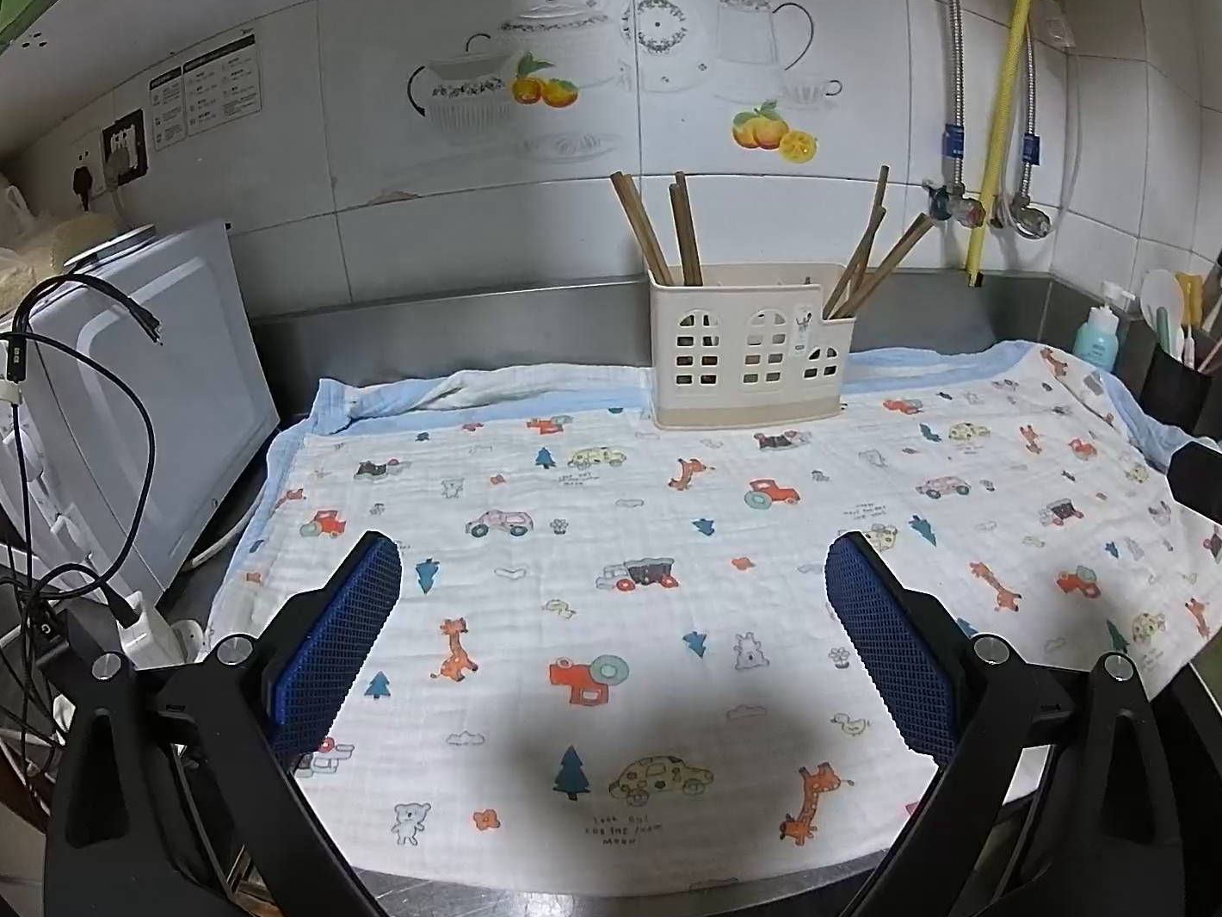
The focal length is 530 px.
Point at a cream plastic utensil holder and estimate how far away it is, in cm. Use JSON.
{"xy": [743, 348], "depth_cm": 46.1}
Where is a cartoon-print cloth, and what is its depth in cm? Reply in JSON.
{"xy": [614, 686], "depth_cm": 26.9}
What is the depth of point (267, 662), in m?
0.063
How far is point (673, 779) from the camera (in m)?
0.214
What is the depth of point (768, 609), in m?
0.311
